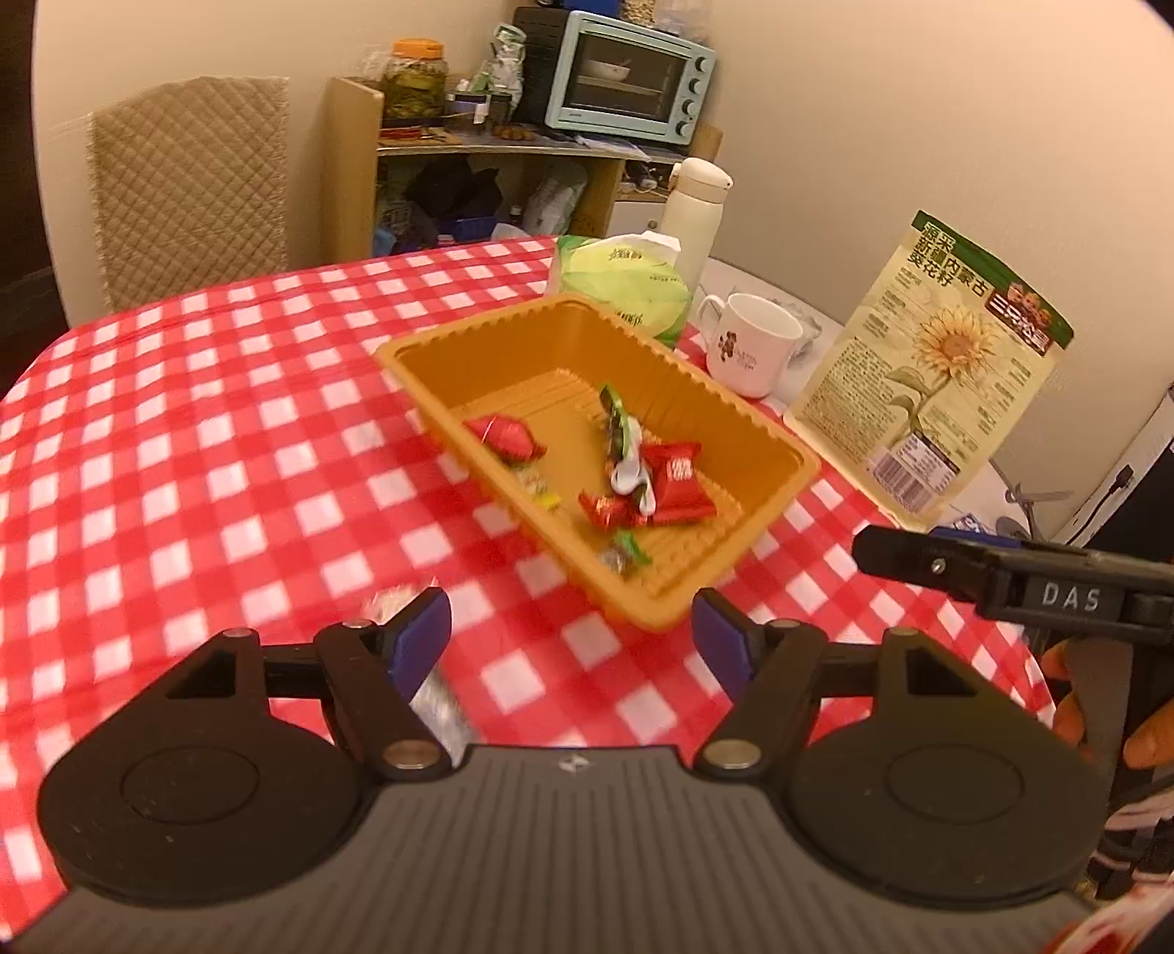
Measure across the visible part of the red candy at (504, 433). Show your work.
Actual size ≈ 4.6 cm
Opposite edges: (484, 417), (535, 459)
Apparent size = √((535 - 484)² + (459 - 417)²) = 66 px
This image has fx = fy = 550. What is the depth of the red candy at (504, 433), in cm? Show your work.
Depth = focal length × actual size / apparent size = 550 × 4.6 / 66 = 38.3 cm
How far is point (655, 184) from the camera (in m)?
1.318
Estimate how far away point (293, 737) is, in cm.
5.8
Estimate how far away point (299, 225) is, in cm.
117.5
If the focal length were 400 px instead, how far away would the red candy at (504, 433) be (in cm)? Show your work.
Depth = focal length × actual size / apparent size = 400 × 4.6 / 66 = 27.9 cm
